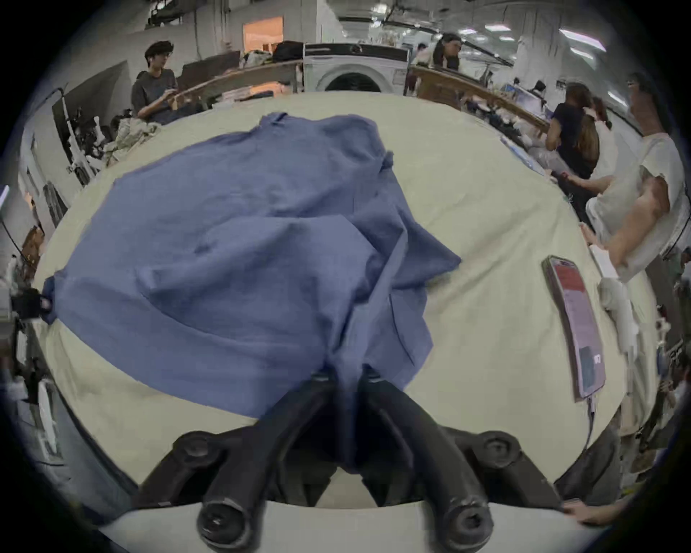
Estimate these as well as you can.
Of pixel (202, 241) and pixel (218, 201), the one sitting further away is pixel (218, 201).
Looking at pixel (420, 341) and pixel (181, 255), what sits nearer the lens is pixel (420, 341).
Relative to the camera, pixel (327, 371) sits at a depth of 9.6 centimeters.
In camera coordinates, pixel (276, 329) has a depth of 11.4 centimeters.
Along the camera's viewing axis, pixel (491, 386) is 10.1 centimeters out.
